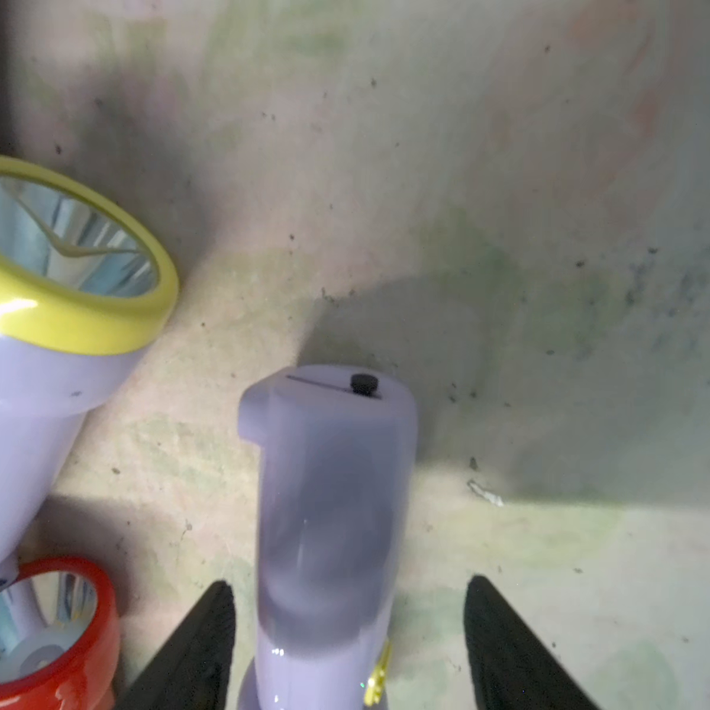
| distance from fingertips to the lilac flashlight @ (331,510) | 1.1 in |
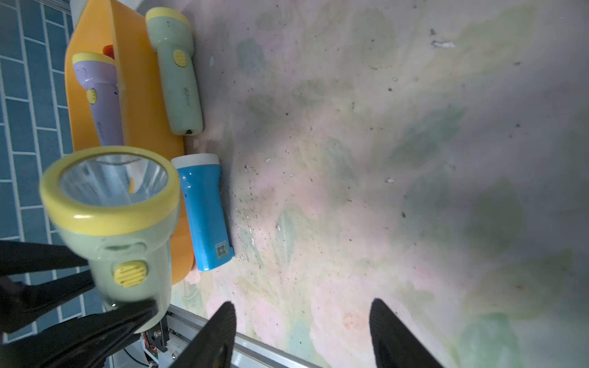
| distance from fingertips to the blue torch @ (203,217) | 6.3 in |
